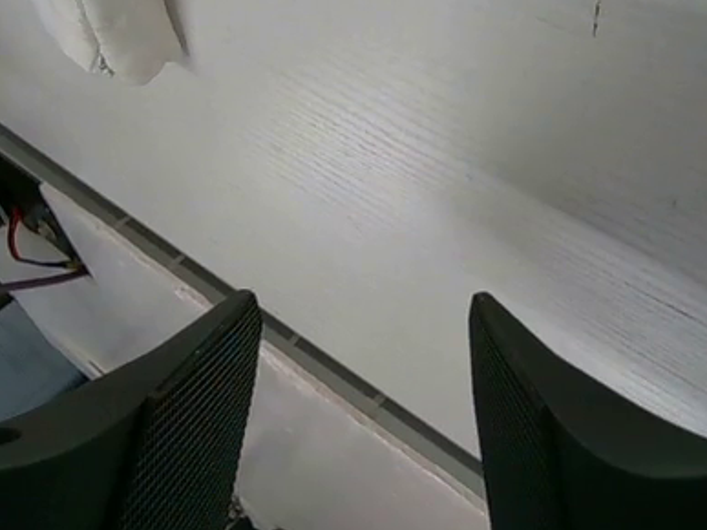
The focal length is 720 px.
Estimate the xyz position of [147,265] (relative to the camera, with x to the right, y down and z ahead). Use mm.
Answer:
(-125, 0, 442)

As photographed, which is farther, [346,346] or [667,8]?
[346,346]

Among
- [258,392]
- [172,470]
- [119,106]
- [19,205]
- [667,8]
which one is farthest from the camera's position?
[19,205]

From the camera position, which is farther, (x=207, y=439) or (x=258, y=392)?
(x=258, y=392)

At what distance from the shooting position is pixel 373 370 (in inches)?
12.74

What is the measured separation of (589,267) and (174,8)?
0.153 metres

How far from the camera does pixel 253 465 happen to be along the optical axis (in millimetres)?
666

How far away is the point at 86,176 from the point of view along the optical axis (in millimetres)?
425

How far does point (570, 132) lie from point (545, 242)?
0.039m

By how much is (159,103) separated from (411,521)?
0.284m

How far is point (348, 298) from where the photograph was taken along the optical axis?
0.290m

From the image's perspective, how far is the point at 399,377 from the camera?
1.019 ft

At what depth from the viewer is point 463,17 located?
15.1 centimetres

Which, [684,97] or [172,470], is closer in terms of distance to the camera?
[172,470]

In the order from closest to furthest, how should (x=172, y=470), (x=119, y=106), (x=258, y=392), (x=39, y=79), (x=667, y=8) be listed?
(x=172, y=470) → (x=667, y=8) → (x=119, y=106) → (x=39, y=79) → (x=258, y=392)

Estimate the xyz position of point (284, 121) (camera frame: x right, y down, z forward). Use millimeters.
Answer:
(-22, -47, 232)

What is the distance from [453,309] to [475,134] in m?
0.081

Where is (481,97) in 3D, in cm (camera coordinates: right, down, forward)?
(3.0, -3.9, 16.5)

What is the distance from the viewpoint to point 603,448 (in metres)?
0.071

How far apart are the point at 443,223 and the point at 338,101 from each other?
0.047 metres

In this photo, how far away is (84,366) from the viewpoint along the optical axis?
1.040 m

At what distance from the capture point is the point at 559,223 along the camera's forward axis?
176mm

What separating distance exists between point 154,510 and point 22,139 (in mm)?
454
